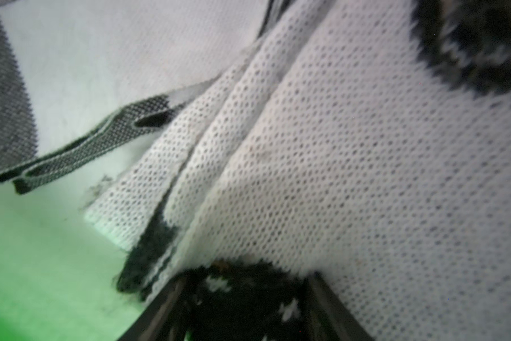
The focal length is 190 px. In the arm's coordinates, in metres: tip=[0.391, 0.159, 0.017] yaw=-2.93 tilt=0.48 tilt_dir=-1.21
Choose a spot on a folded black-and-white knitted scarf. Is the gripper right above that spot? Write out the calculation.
Folded black-and-white knitted scarf: at (351, 147)
Where the gripper would land: (241, 279)
Offset right in the picture ≈ 0.044 m
Offset up in the picture ≈ 0.058 m
Picture right, in the arm's axes = (cos(yaw), sin(yaw)) = (cos(-2.93), sin(-2.93)) = (-0.978, -0.210)
Picture up, in the arm's axes = (-sin(yaw), cos(yaw)) = (0.210, -0.978)
Move = offset right · picture right + offset up · picture up = 0.044 · (-0.978, -0.210) + 0.058 · (0.210, -0.978) = (-0.031, -0.066) m
Goal = tip + move = (0.391, 0.159) + (-0.031, -0.066) = (0.360, 0.093) m
Distance to move = √((-0.031)² + (-0.066)²) = 0.073 m
Lined up (within 0.02 m)? 0.073 ≥ 0.02, so no
